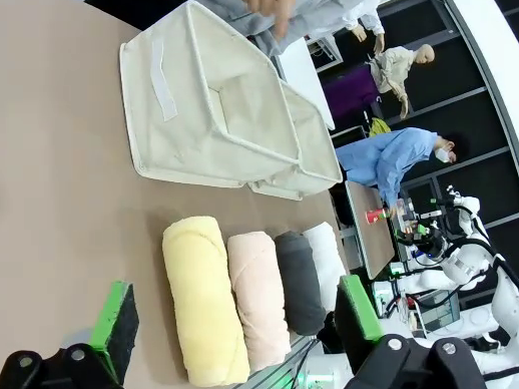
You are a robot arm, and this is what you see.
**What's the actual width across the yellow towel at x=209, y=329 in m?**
0.07

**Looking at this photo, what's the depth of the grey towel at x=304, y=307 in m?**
0.67

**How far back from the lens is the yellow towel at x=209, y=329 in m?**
0.41

